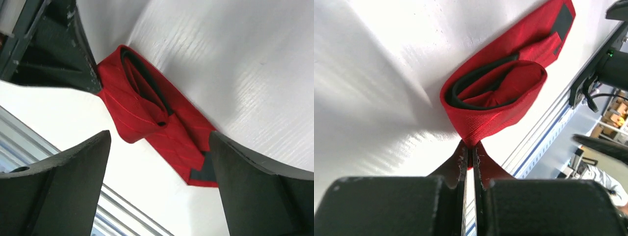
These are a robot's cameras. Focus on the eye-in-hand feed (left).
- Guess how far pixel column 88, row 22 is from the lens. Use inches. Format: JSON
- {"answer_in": 8}
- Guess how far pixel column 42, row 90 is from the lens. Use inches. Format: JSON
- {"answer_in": 10}
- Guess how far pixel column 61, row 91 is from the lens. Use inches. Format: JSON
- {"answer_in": 10}
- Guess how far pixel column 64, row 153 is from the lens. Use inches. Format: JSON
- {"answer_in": 4}
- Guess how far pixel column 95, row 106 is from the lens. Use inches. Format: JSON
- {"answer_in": 10}
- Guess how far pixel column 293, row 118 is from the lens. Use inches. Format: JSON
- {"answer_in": 7}
